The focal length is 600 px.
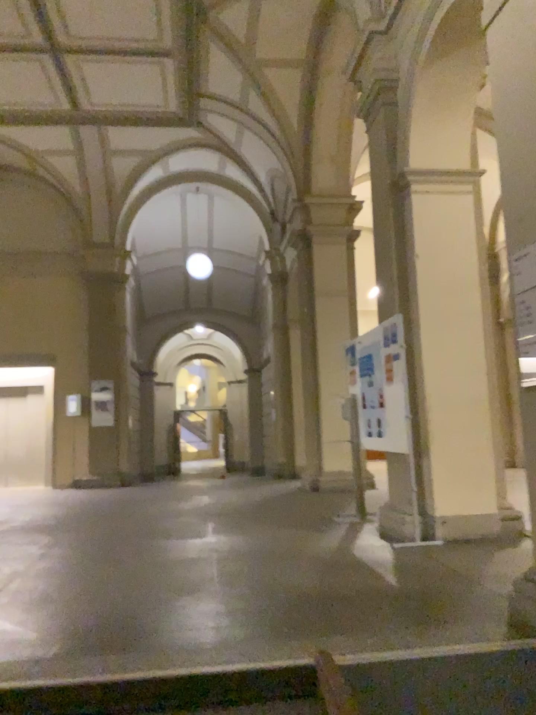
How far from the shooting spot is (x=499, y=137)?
3045 millimetres

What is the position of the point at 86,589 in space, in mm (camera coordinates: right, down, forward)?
(-1146, 1523, 3793)

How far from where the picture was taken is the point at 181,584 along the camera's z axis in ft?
12.6

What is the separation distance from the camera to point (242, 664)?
2.55 meters

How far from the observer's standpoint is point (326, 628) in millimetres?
2898

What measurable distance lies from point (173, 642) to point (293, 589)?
1.00 metres

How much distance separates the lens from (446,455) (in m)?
4.93

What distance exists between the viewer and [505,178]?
10.1 ft

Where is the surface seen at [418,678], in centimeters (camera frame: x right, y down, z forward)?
(60, 129, 235)

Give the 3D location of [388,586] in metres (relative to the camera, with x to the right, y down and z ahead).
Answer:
(0.73, 1.43, 3.60)

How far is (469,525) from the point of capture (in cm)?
488

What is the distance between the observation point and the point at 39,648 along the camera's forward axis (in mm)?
2859

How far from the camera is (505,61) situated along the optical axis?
2.96 metres

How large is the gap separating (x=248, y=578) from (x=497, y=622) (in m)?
1.62
